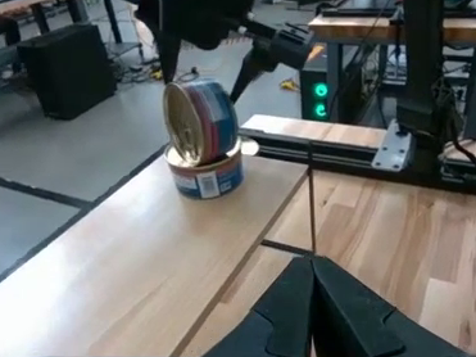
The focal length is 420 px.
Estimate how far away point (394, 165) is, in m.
0.713
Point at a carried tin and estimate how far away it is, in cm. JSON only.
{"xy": [200, 113], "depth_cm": 41.0}
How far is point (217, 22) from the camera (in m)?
0.351
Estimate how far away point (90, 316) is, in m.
0.336
